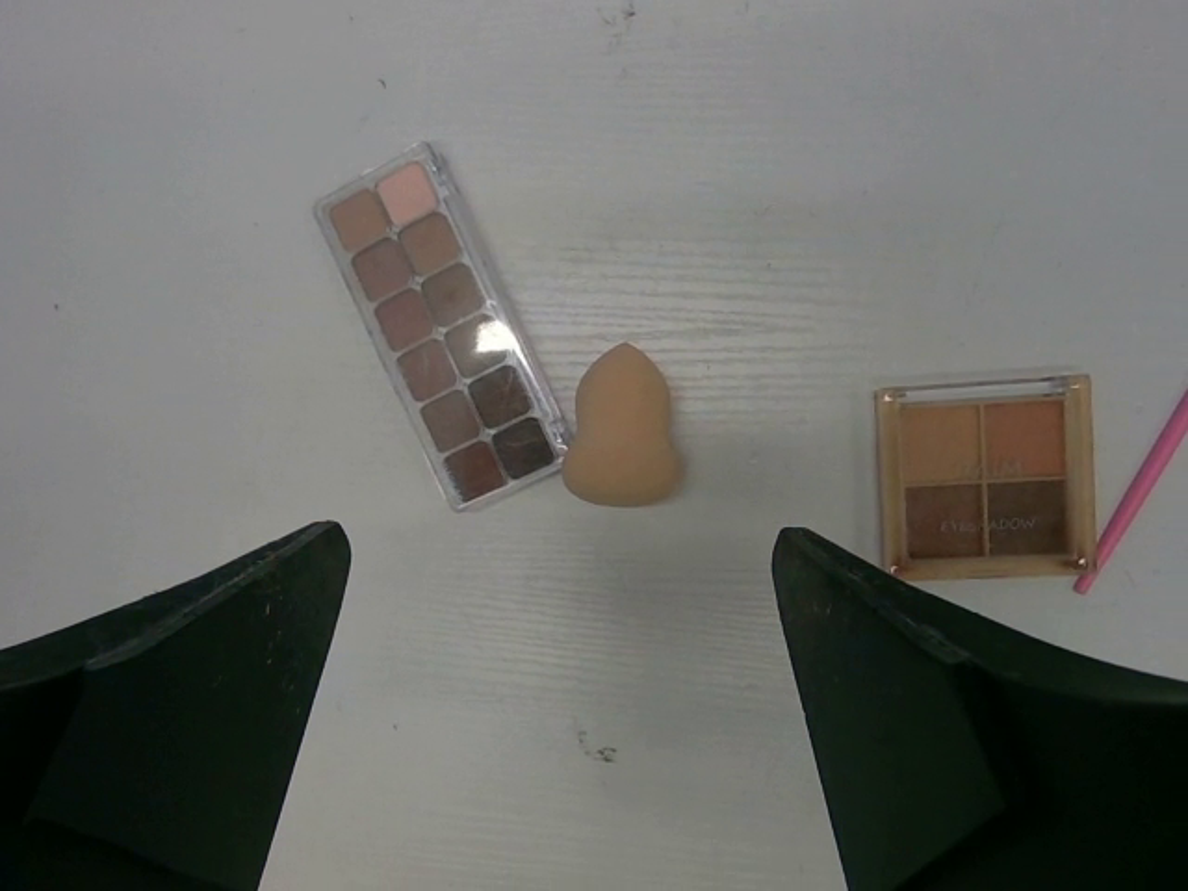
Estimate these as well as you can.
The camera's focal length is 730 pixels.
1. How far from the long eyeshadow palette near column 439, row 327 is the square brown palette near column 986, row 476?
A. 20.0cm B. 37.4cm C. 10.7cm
A. 20.0cm
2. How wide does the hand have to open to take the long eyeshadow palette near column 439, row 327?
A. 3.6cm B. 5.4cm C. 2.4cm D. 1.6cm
B. 5.4cm
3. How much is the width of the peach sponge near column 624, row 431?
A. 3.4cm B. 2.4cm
A. 3.4cm
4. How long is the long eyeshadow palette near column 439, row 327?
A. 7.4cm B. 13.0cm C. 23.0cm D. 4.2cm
B. 13.0cm
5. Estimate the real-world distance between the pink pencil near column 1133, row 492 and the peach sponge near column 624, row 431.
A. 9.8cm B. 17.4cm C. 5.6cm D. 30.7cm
B. 17.4cm
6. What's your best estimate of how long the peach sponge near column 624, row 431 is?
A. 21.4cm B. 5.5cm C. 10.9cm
B. 5.5cm
